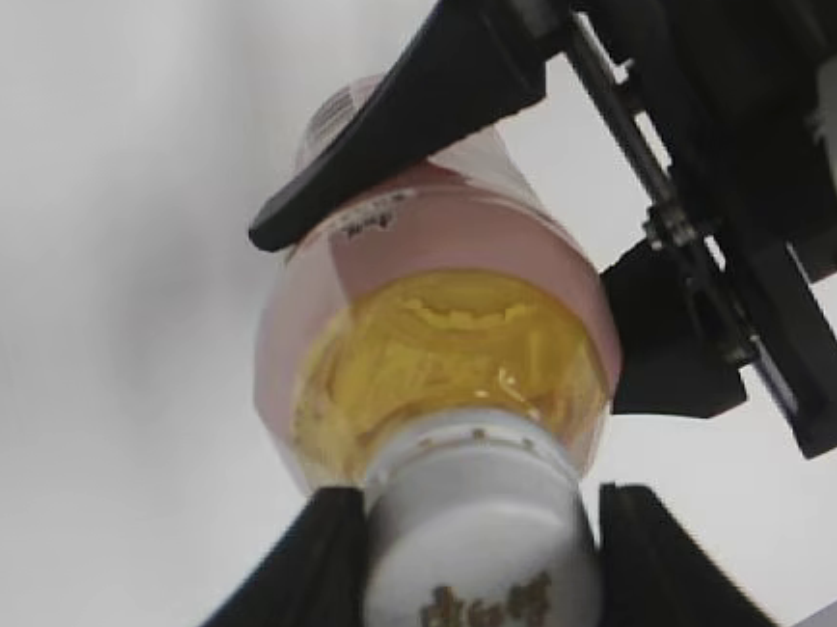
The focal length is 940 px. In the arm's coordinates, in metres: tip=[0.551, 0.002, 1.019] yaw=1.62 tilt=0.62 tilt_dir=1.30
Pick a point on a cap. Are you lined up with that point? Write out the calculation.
Cap: at (483, 595)
Where the gripper would land if lowered straight down: (9, 66)
Gap right in the picture ≈ -0.008 m, ignoring height (the point only appears right of the landing spot because of the viewpoint)
Gap up in the picture ≈ 0.011 m, ignoring height (the point only appears below the landing spot because of the viewpoint)
Picture right, in the arm's axes = (cos(yaw), sin(yaw)) = (cos(1.62), sin(1.62)) = (-0.049, 0.999)
Picture up, in the arm's axes = (-sin(yaw), cos(yaw)) = (-0.999, -0.049)
Move = gap right × picture right + gap up × picture up = -0.008 × (-0.049, 0.999) + 0.011 × (-0.999, -0.049) = (-0.011, -0.009) m
Goal = tip + move = (0.551, 0.002) + (-0.011, -0.009) = (0.540, -0.007) m
Distance to move = √((-0.011)² + (-0.009)²) = 0.014 m
Lined up (within 0.02 m)? 0.014 < 0.02, so yes
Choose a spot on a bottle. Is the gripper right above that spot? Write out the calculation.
Bottle: at (452, 325)
Where the gripper would land if lowered straight down: (9, 66)
Gap right in the picture ≈ 0.011 m
Gap up in the picture ≈ 0.019 m, ignoring height (the point only appears below the landing spot because of the viewpoint)
Picture right, in the arm's axes = (cos(yaw), sin(yaw)) = (cos(1.62), sin(1.62)) = (-0.049, 0.999)
Picture up, in the arm's axes = (-sin(yaw), cos(yaw)) = (-0.999, -0.049)
Move = gap right × picture right + gap up × picture up = 0.011 × (-0.049, 0.999) + 0.019 × (-0.999, -0.049) = (-0.020, 0.010) m
Goal = tip + move = (0.551, 0.002) + (-0.020, 0.010) = (0.531, 0.012) m
Distance to move = √((-0.020)² + 0.010²) = 0.022 m
Lined up (within 0.02 m)? 0.022 ≥ 0.02, so no
